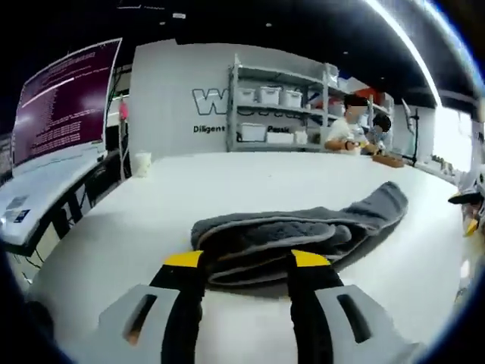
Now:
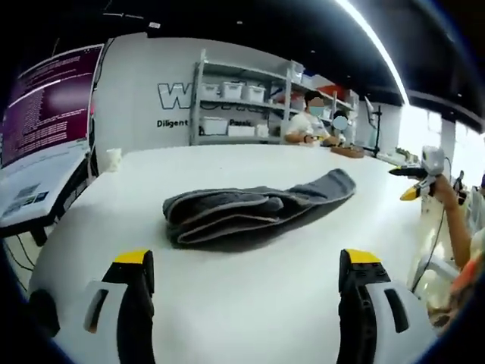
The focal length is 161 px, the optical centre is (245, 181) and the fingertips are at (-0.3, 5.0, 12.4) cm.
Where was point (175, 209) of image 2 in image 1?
[211, 239]
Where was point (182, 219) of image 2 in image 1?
[219, 254]
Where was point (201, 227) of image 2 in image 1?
[245, 267]
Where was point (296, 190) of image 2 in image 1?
[354, 211]
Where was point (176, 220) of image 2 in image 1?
[211, 253]
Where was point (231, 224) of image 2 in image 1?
[286, 265]
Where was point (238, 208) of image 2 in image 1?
[300, 246]
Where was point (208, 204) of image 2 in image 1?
[258, 238]
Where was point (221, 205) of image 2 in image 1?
[277, 240]
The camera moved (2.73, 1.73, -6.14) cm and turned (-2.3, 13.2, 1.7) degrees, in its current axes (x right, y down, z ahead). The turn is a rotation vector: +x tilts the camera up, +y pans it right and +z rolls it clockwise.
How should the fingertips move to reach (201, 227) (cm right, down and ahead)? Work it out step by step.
Match in image 1: (245, 267)
Lens distortion: too large to triangulate
Depth by eye ≈ 19.9 cm
Right of the camera ≈ -5.8 cm
Down from the camera ≈ 5.9 cm
From the fingertips = (right, down, depth) - fingertips = (-5.8, 5.9, 19.9) - (-0.3, 5.0, 12.4) = (-5.5, 0.9, 7.5) cm
If I closed now, would that point be between the fingertips? no
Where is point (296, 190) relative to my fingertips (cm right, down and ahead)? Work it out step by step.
Match in image 1: (354, 211)
Lens distortion: too large to triangulate
Depth by eye ≈ 35.0 cm
Right of the camera ≈ 11.5 cm
Down from the camera ≈ 2.0 cm
From the fingertips = (right, down, depth) - fingertips = (11.5, 2.0, 35.0) - (-0.3, 5.0, 12.4) = (11.8, -3.0, 22.6) cm
If I closed now, would that point be between the fingertips? no
